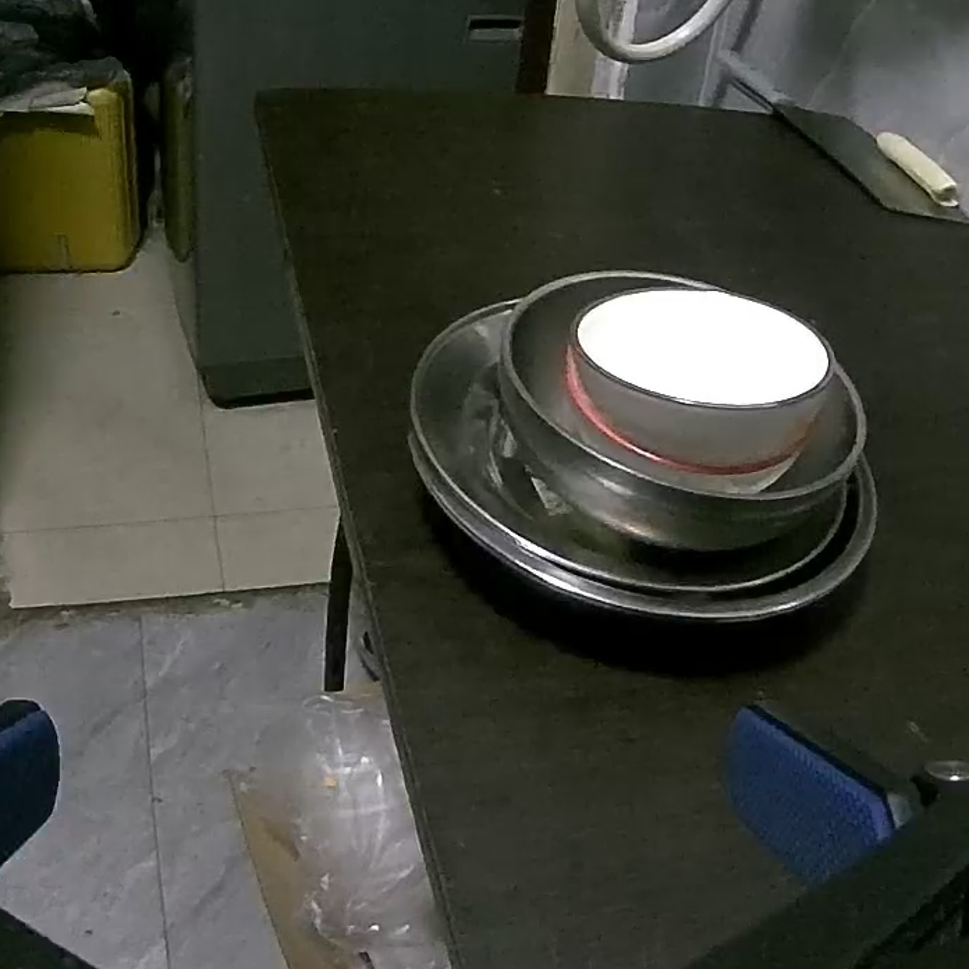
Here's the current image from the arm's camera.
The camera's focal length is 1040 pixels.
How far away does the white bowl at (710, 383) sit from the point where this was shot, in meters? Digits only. 0.320
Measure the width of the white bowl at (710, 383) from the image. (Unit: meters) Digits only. 0.085
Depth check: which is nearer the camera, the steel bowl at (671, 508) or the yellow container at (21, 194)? steel bowl
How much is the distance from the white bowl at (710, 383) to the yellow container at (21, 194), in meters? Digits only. 1.692
